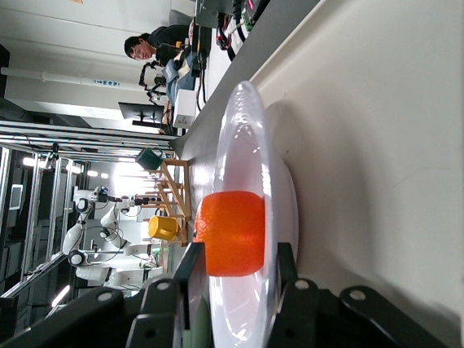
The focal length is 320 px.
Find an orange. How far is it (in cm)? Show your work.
Pixel: (230, 233)
Opposite edges: (229, 191), (229, 276)
Size in the image = 276 - 191 = 85 px
Physical size ≈ 6.2 cm
Depth = focal length × physical size / size in the image = 320 × 6.2 / 85 = 23.3 cm
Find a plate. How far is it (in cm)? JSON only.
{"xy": [249, 145], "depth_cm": 28.5}
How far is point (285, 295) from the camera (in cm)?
11.3
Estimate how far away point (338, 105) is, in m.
0.174
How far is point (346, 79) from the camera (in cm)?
16.9
